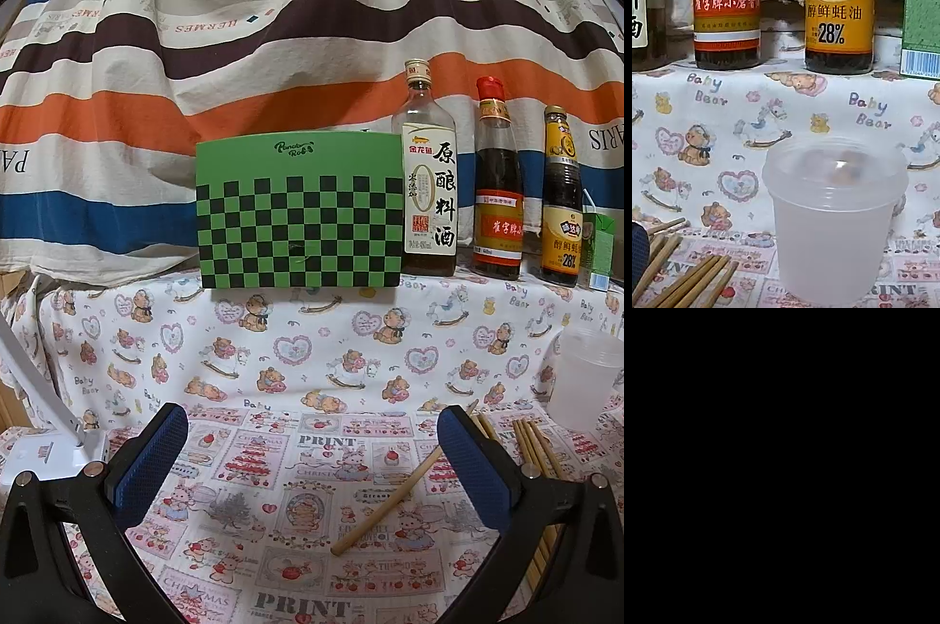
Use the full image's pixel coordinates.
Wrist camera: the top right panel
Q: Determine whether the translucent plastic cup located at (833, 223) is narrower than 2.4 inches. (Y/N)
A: N
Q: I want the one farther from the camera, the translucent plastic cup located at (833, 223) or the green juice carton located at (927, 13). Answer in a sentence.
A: That would be the green juice carton.
